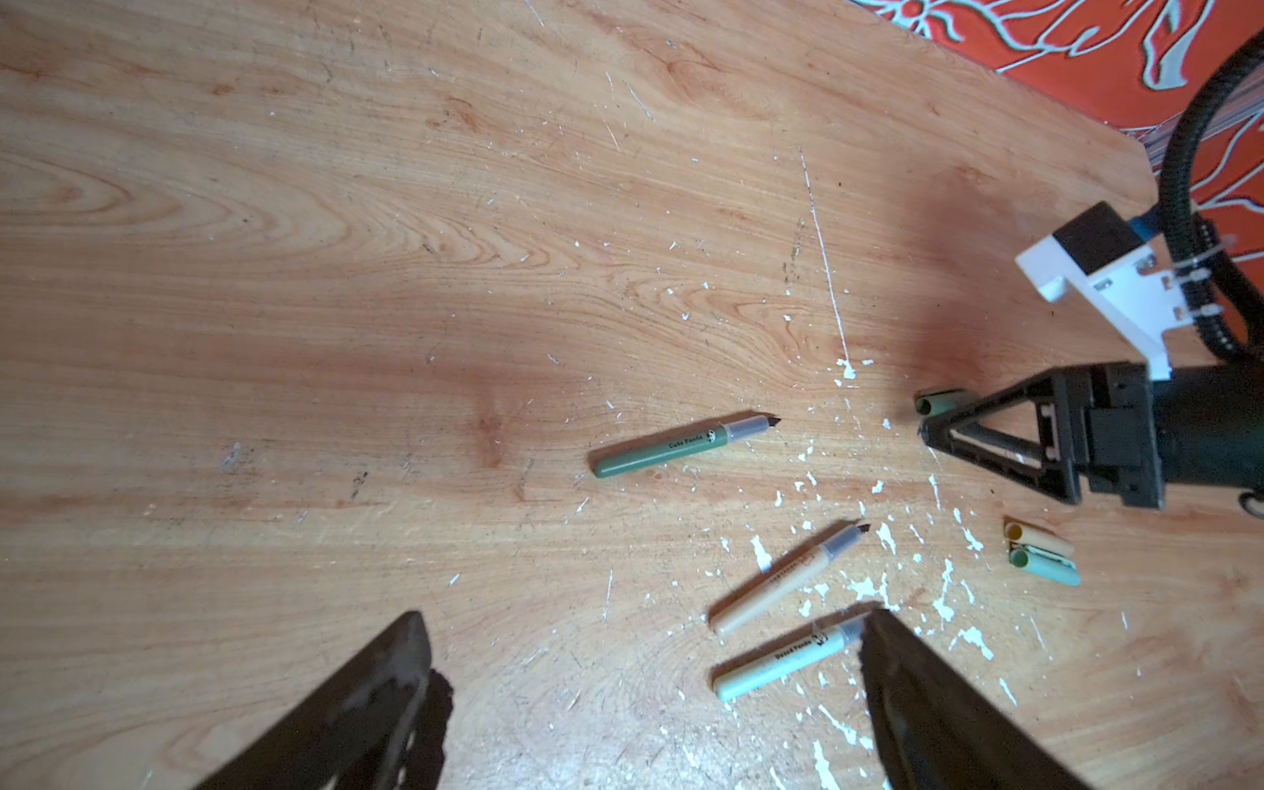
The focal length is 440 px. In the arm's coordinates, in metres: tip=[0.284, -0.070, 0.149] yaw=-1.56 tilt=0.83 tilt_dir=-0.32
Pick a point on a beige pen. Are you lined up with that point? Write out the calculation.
Beige pen: pixel (787, 580)
Going straight down, the gripper lands at: (545, 575)
Offset right in the picture ≈ 0.135 m
Offset up in the picture ≈ -0.006 m
Picture right, in the arm's axes = (cos(yaw), sin(yaw)) = (cos(-1.56), sin(-1.56)) = (0.011, -1.000)
Picture up, in the arm's axes = (-sin(yaw), cos(yaw)) = (1.000, 0.011)
Move = offset right · picture right + offset up · picture up = 0.135 · (0.011, -1.000) + (-0.006) · (1.000, 0.011) = (-0.005, -0.135) m
New position = tip + move = (0.284, -0.070) + (-0.005, -0.135) = (0.279, -0.205) m
Length of the move = √((-0.005)² + (-0.135)²) = 0.135 m
Lined up (within 0.02 m)? 0.135 ≥ 0.02, so no
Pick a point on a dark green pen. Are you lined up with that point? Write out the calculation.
Dark green pen: pixel (647, 456)
Going straight down, the gripper lands at: (545, 575)
Offset right in the picture ≈ 0.052 m
Offset up in the picture ≈ 0.055 m
Picture right, in the arm's axes = (cos(yaw), sin(yaw)) = (cos(-1.56), sin(-1.56)) = (0.011, -1.000)
Picture up, in the arm's axes = (-sin(yaw), cos(yaw)) = (1.000, 0.011)
Move = offset right · picture right + offset up · picture up = 0.052 · (0.011, -1.000) + 0.055 · (1.000, 0.011) = (0.056, -0.051) m
New position = tip + move = (0.284, -0.070) + (0.056, -0.051) = (0.340, -0.121) m
Length of the move = √(0.056² + (-0.051)²) = 0.076 m
Lined up (within 0.02 m)? 0.076 ≥ 0.02, so no
